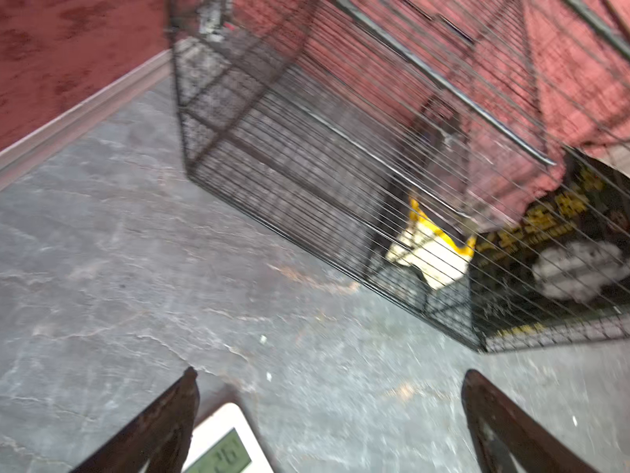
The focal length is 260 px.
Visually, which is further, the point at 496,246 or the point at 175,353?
the point at 496,246

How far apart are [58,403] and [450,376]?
34.7cm

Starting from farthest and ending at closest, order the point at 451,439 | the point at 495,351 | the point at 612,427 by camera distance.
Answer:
the point at 612,427 > the point at 495,351 > the point at 451,439

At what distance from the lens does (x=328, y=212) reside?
32.8cm

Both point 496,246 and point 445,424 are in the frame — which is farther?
point 496,246

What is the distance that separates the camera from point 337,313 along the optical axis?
280 mm

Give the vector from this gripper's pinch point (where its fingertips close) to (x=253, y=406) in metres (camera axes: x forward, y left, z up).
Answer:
(0.128, 0.055, -0.080)

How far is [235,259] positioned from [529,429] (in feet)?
0.796

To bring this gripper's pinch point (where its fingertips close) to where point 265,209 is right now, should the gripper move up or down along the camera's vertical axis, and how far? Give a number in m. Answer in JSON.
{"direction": "up", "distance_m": 0.079}

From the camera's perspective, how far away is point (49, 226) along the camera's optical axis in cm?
22.6

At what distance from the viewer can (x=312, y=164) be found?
34.8 centimetres

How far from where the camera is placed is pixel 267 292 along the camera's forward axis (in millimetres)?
265

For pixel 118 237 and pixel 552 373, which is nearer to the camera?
pixel 118 237

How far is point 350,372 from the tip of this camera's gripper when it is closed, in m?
0.184

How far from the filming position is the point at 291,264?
0.285 metres

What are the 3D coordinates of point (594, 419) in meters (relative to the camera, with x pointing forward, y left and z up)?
(0.348, -0.390, -0.238)

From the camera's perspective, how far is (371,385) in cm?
26.2

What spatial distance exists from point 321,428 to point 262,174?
0.248 meters

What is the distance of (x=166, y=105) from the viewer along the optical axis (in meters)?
0.310

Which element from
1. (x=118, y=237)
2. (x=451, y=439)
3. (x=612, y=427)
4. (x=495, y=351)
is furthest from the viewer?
(x=612, y=427)

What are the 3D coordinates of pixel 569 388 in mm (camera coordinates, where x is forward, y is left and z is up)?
(356, -362, -201)

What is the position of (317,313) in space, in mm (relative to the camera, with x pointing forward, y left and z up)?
(273, -4, -74)

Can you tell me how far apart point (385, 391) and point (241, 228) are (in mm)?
214

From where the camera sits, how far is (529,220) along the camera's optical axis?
0.311 m

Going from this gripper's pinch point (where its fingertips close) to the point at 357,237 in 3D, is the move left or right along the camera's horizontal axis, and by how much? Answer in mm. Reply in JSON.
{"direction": "right", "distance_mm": 49}

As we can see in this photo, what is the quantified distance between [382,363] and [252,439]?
0.461ft

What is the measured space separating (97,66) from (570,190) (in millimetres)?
541
